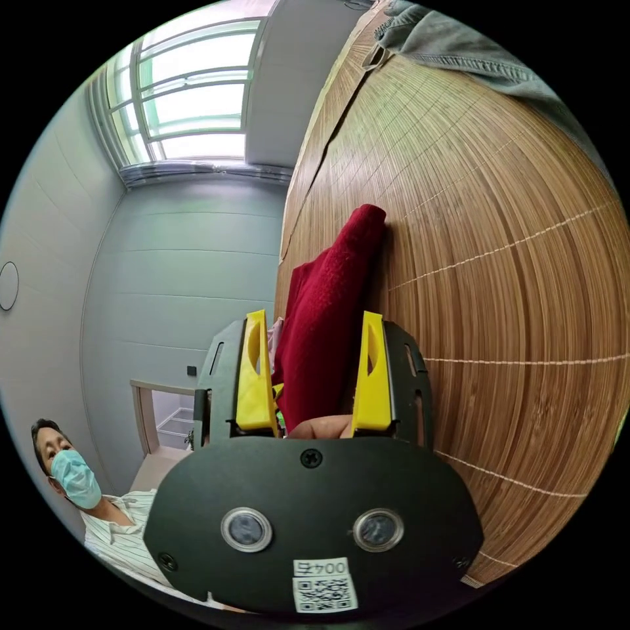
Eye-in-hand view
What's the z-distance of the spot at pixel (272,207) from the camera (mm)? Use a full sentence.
Looking through the camera, the spot at pixel (272,207) is about 2187 mm away.
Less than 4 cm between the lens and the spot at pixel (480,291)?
No
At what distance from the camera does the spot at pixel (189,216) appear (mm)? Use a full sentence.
Along the camera's viewing axis, the spot at pixel (189,216) is 1746 mm out.
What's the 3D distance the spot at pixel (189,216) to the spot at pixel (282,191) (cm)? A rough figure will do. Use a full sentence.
The spot at pixel (189,216) and the spot at pixel (282,191) sit about 133 cm from each other.
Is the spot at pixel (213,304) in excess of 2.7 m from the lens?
No
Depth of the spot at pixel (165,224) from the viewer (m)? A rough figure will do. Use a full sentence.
The range from the camera to the spot at pixel (165,224) is 1.61 m.
